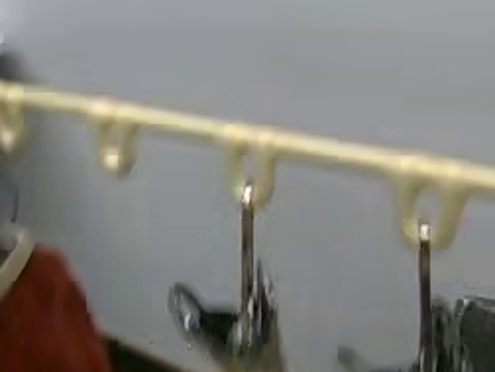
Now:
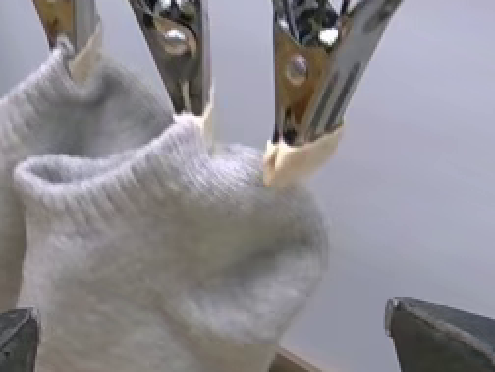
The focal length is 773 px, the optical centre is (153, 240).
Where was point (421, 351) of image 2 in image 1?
on the gripper
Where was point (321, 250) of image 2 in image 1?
out of view
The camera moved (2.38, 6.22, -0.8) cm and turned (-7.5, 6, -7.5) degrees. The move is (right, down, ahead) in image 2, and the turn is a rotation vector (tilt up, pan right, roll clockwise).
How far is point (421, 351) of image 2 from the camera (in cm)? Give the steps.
Same point in image 1: it moves with the camera, so can't triangulate
Depth by eye ≈ 9.8 cm
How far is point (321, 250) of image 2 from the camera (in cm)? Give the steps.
Same point in image 1: out of view, so can't triangulate
Depth by eye ≈ 22.3 cm
